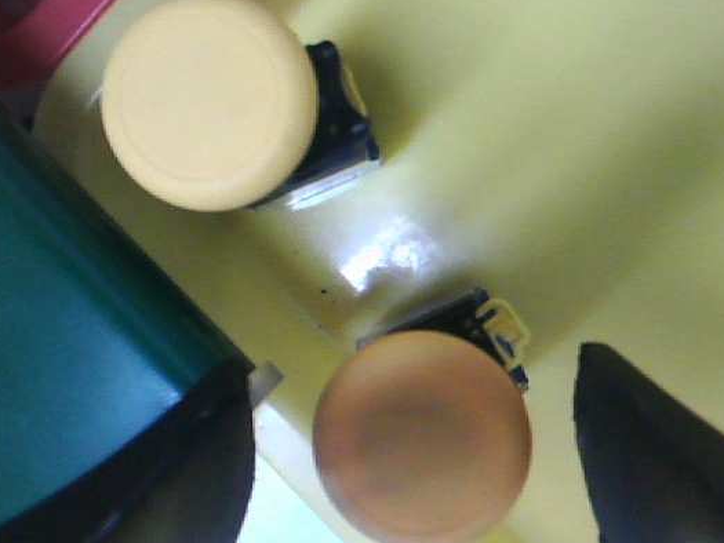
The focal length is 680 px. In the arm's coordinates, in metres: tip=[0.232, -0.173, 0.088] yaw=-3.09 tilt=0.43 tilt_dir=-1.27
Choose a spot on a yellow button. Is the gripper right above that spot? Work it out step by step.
Yellow button: pixel (422, 438)
Where the gripper would land: (423, 404)
Offset right in the image ≈ 0.001 m
Offset up in the image ≈ -0.004 m
Image right, in the arm's axes = (cos(yaw), sin(yaw)) = (cos(-3.09), sin(-3.09)) = (-0.999, -0.052)
Image up, in the arm's axes = (-sin(yaw), cos(yaw)) = (0.052, -0.999)
Move = offset right × image right + offset up × image up = 0.001 × (-0.999, -0.052) + (-0.004) × (0.052, -0.999) = (-0.001, 0.004) m
Target = tip + move = (0.232, -0.173) + (-0.001, 0.004) = (0.231, -0.169) m
Distance to move = √((-0.001)² + 0.004²) = 0.004 m
Lined up (within 0.02 m)? 0.004 < 0.02, so yes
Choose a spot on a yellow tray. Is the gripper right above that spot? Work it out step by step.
Yellow tray: pixel (630, 110)
Where the gripper would land: (423, 404)
Offset right in the image ≈ 0.051 m
Offset up in the image ≈ 0.064 m
Image right, in the arm's axes = (cos(yaw), sin(yaw)) = (cos(-3.09), sin(-3.09)) = (-0.999, -0.052)
Image up, in the arm's axes = (-sin(yaw), cos(yaw)) = (0.052, -0.999)
Move = offset right × image right + offset up × image up = 0.051 × (-0.999, -0.052) + 0.064 × (0.052, -0.999) = (-0.048, -0.067) m
Target = tip + move = (0.232, -0.173) + (-0.048, -0.067) = (0.184, -0.240) m
Distance to move = √((-0.048)² + (-0.067)²) = 0.082 m
Lined up (within 0.02 m)? 0.082 ≥ 0.02, so no
